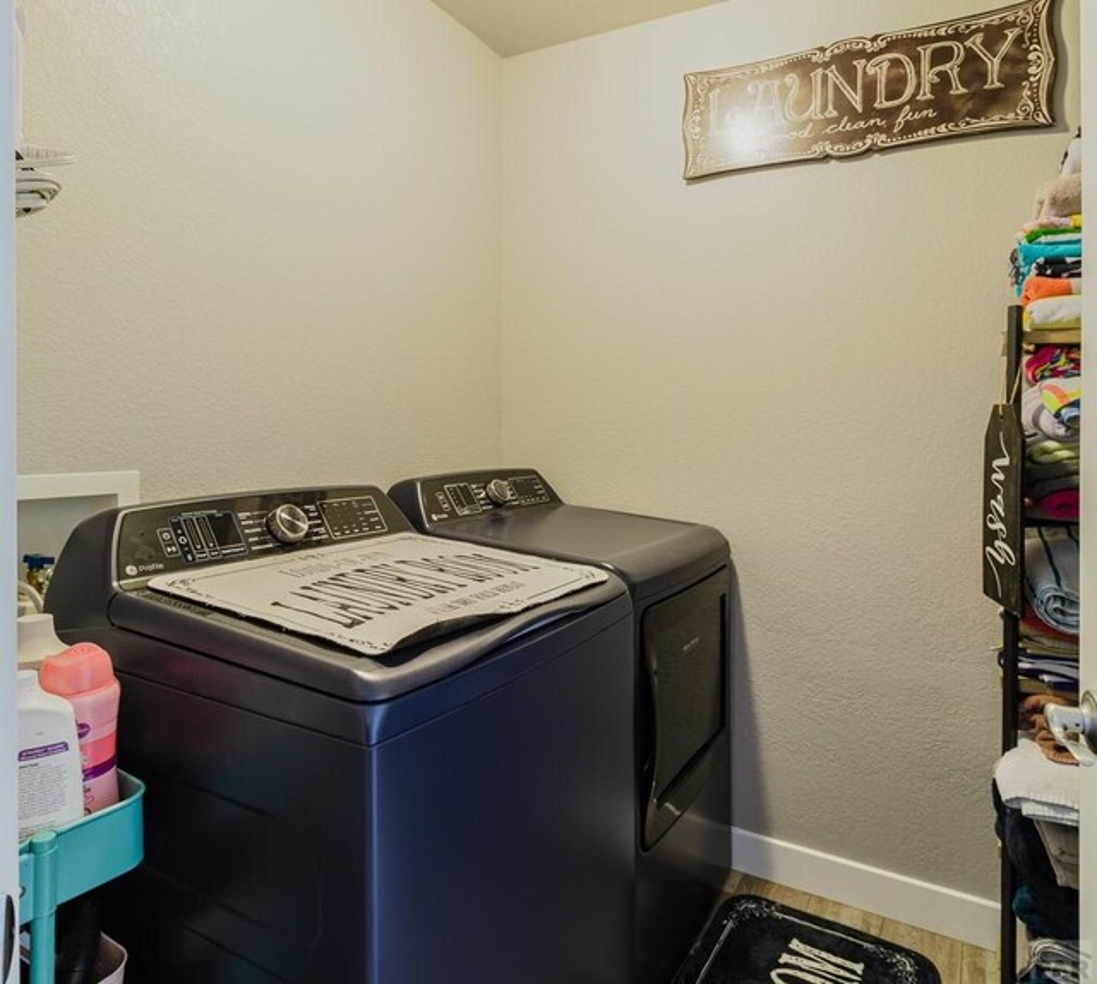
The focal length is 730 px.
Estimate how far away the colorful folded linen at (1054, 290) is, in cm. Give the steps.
Endpoints: (1021, 294), (1080, 280)
True span ≈ 10.0 cm
Apparent span = sqrt((1080 - 1021)^2 + (294 - 280)^2) = 61 px
Depth = focal length * true span / apparent span = 730 * 10.0 / 61 = 119.7 cm
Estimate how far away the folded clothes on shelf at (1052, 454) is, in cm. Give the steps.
Endpoints: (1025, 457), (1080, 457)
True span ≈ 8.8 cm
Apparent span = 1080 - 1025 = 55 px
Depth = focal length * true span / apparent span = 730 * 8.8 / 55 = 116.8 cm
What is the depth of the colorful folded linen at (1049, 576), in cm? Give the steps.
Endpoints: (1056, 528), (1057, 632)
True span ≈ 16.9 cm
Apparent span = sqrt((1057 - 1056)^2 + (632 - 528)^2) = 104 px
Depth = focal length * true span / apparent span = 730 * 16.9 / 104 = 118.6 cm
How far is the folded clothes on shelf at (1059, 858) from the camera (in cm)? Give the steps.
Endpoints: (1059, 824), (1060, 886)
True span ≈ 9.1 cm
Apparent span = sqrt((1060 - 1059)^2 + (886 - 824)^2) = 62 px
Depth = focal length * true span / apparent span = 730 * 9.1 / 62 = 107.1 cm
